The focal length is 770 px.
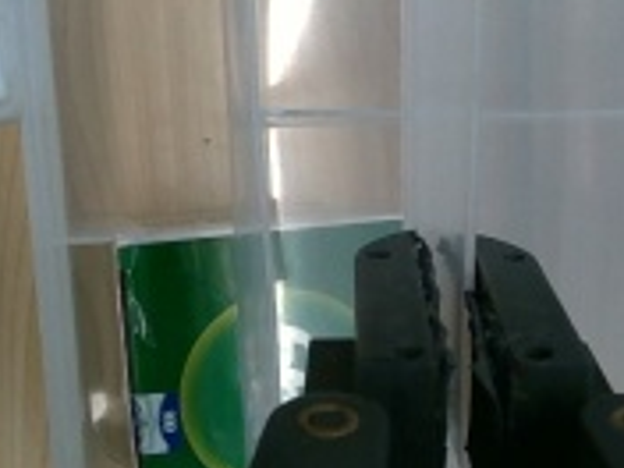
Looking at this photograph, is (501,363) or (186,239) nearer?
(501,363)

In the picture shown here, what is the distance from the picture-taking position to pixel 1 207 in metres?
0.252

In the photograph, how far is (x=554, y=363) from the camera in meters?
0.076

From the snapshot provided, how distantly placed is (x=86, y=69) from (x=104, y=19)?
0.017 m

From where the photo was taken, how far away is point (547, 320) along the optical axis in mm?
85

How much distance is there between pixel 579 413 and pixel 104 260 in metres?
0.143

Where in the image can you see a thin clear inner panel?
[437,90]

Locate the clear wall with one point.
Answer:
(249,33)

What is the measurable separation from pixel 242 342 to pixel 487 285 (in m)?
0.109

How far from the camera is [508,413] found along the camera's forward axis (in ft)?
0.251

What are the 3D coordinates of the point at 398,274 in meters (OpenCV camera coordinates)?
(0.012, 0.005, 0.101)

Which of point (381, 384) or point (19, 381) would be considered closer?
point (381, 384)

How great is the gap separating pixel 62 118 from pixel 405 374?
0.669 feet

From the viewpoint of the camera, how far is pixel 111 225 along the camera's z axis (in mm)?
262

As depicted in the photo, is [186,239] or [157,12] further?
[157,12]

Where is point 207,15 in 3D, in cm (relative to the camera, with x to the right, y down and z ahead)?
(-3.5, -7.4, 26.7)

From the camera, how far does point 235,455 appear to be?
19.4 cm

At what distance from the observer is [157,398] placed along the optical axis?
18.9cm

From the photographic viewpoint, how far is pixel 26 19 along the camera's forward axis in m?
0.158
